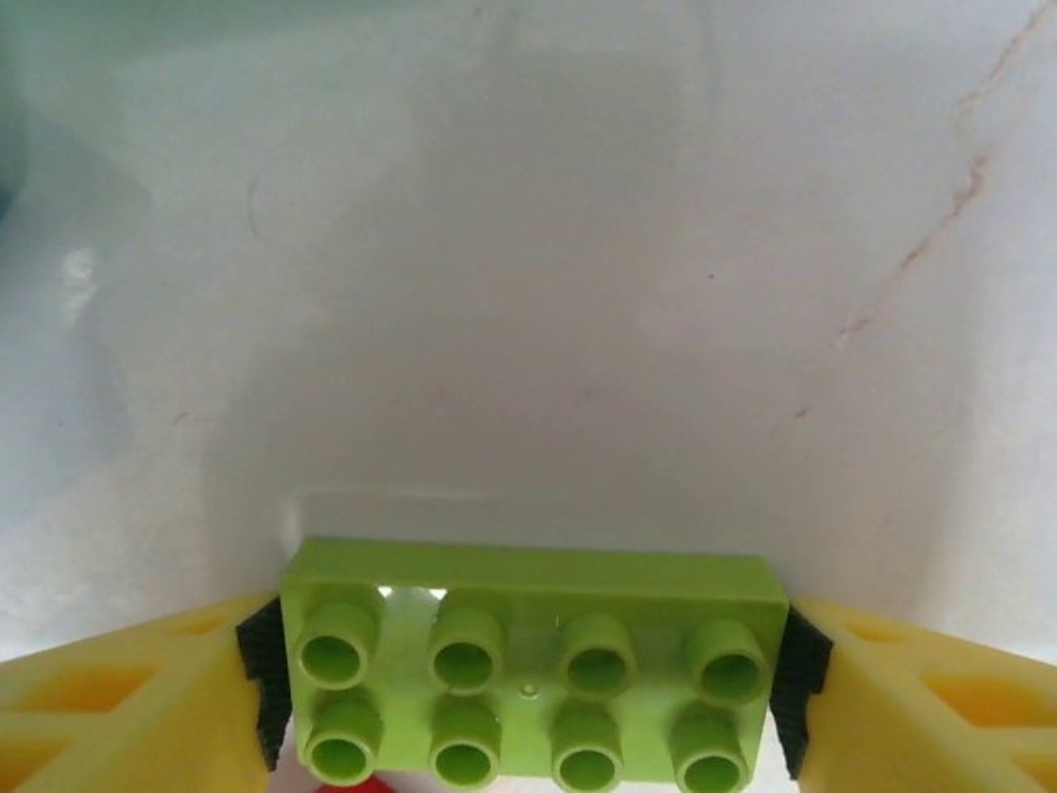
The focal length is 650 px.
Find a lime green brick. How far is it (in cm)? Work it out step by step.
Pixel: (592, 669)
Endpoints: (290, 659), (770, 680)
Apparent span = sqrt((770 - 290)**2 + (680 - 659)**2) = 480 px
True span ~ 6.0 cm
Depth = focal length * true span / apparent span = 650 * 6.0 / 480 = 8.1 cm
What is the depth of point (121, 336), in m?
0.080
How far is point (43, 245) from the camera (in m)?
0.076
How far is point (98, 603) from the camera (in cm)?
9.3
